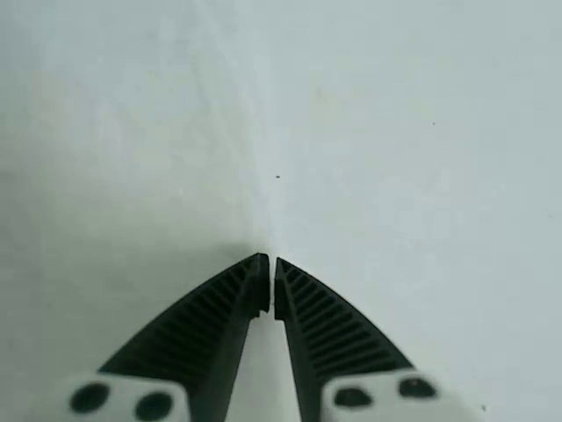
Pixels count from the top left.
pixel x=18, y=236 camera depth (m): 0.116
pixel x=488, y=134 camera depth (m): 0.137
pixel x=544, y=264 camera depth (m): 0.145
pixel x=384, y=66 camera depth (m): 0.129
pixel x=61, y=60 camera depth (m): 0.115
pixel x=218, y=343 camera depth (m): 0.091
